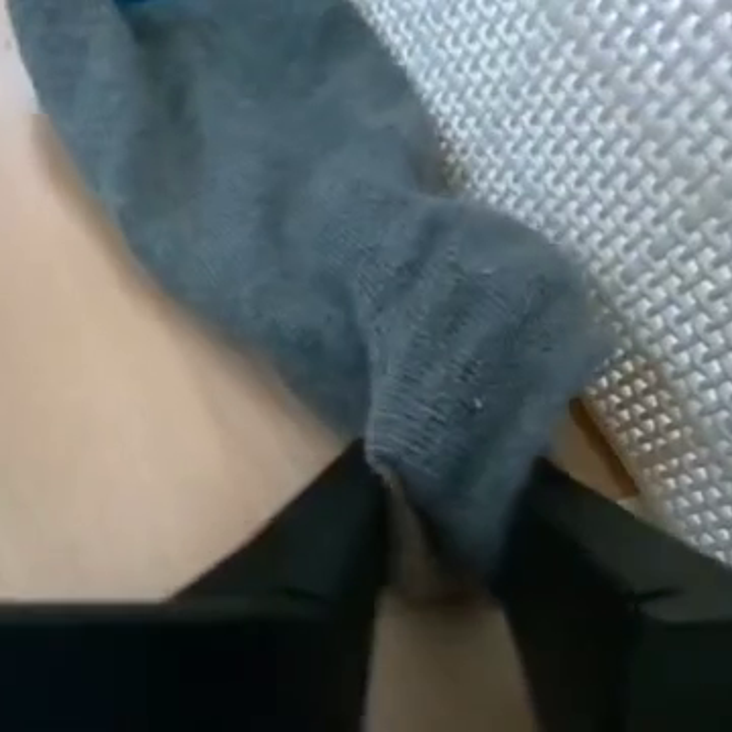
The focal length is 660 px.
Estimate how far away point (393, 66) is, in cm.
13.0
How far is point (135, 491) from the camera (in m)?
0.101
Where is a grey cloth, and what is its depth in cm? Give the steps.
Pixel: (232, 104)
Edge pixels: (207, 321), (431, 130)
Size in pixels = sqrt((431 - 207)**2 + (321 - 130)**2) = 294 px
Real size ~ 5.6 cm
Distance from the camera = focal length * real size / size in pixels = 660 * 5.6 / 294 = 12.6 cm
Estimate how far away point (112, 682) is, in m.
0.034
